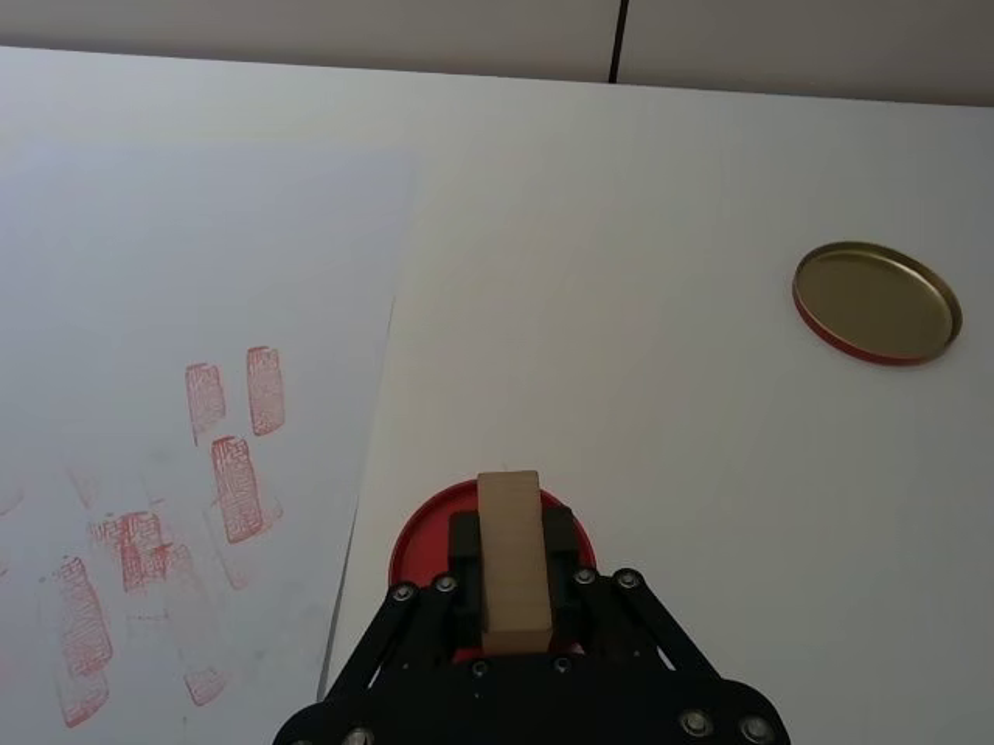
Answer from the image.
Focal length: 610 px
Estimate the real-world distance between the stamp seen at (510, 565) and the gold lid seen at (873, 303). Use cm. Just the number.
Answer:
19.1
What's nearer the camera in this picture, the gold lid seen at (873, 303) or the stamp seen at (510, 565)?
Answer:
stamp
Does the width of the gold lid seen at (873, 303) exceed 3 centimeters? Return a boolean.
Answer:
true
